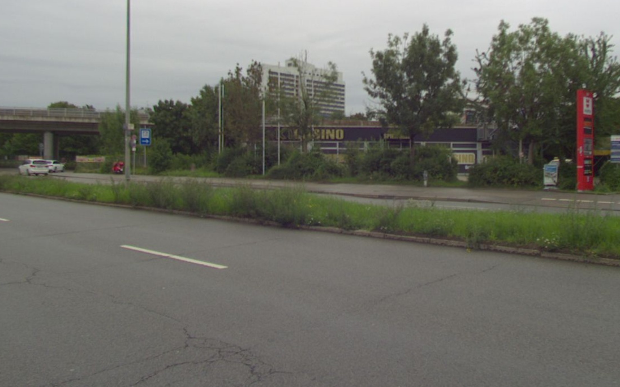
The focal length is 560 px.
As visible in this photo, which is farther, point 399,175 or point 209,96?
point 209,96

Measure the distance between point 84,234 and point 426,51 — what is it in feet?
79.3

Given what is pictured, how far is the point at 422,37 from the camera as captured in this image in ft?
99.0

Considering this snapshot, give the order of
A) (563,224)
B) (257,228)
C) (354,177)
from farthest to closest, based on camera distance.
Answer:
(354,177), (257,228), (563,224)

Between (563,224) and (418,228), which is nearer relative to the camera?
(563,224)

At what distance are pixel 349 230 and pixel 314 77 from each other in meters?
28.7

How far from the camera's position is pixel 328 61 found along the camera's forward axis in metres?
37.7

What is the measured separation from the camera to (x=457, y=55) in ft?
106

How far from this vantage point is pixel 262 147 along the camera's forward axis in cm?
4075

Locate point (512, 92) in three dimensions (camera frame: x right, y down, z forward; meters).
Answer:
(9.31, -4.48, 25.42)

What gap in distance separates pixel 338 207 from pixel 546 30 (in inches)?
808

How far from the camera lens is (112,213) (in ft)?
45.4

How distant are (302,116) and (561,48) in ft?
59.3

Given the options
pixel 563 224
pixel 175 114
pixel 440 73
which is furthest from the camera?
pixel 175 114

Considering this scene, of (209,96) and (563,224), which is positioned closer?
(563,224)

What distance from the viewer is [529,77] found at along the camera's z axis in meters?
26.1

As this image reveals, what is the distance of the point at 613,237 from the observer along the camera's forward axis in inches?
288

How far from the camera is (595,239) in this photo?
24.4 ft

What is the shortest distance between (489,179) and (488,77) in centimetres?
491

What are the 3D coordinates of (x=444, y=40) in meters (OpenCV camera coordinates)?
(7.56, -8.28, 30.89)

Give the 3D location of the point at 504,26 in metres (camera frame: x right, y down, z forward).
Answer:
(9.92, -8.28, 28.04)

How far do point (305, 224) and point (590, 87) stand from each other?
63.3 feet

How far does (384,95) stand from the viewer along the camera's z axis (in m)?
31.5
